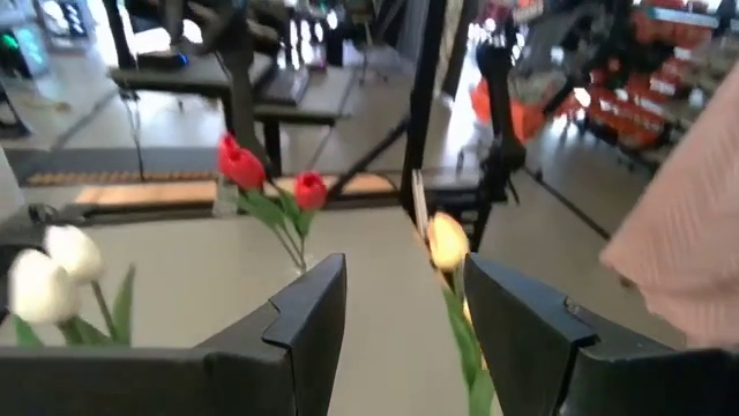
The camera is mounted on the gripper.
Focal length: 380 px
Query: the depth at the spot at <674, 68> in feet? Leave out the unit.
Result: 9.6
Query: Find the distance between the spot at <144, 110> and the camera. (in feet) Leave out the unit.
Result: 10.9
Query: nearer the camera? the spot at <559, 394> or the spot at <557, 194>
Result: spot at <559, 394>
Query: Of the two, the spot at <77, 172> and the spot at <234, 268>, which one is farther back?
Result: spot at <77, 172>
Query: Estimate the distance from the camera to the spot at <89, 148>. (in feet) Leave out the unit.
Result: 8.8
